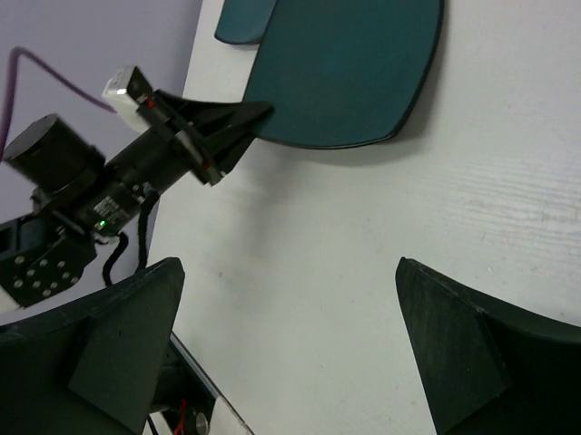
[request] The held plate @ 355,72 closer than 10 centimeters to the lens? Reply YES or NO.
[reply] NO.
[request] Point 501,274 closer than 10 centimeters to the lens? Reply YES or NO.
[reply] NO.
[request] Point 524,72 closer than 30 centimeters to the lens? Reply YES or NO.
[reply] YES.
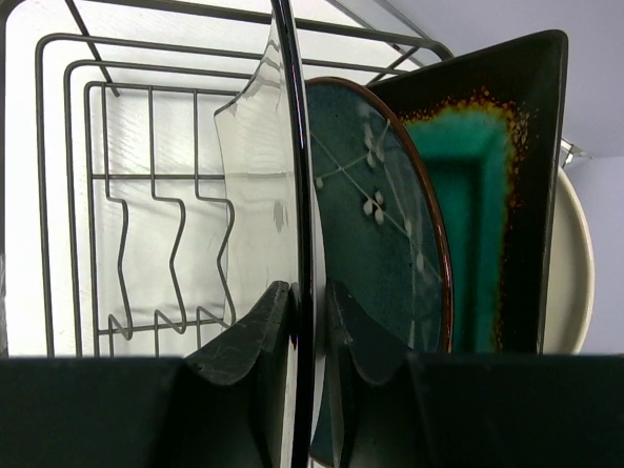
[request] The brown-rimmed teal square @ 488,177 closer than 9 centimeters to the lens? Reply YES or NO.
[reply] NO.
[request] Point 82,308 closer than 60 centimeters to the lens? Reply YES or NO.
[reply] YES.
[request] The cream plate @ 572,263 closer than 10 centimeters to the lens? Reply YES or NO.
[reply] NO.
